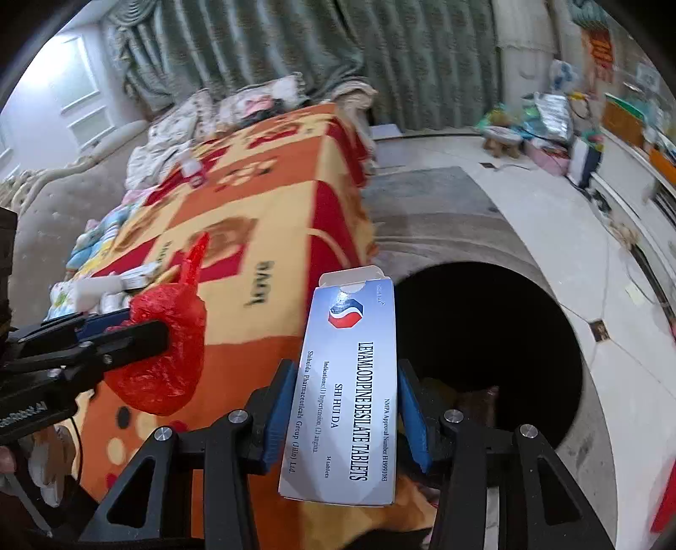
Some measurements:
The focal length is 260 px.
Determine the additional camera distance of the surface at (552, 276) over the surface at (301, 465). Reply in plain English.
The depth of the surface at (552, 276) minus the depth of the surface at (301, 465) comes out to 0.617 meters.

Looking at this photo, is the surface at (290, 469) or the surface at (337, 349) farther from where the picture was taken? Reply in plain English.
Of the surface at (290, 469) and the surface at (337, 349), the camera is farther from the surface at (337, 349).

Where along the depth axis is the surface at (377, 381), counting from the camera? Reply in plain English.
Seen from the camera, the surface at (377, 381) lies at a depth of 0.099 meters.

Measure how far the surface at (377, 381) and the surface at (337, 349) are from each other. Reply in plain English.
The distance of the surface at (377, 381) from the surface at (337, 349) is about 0.024 meters.

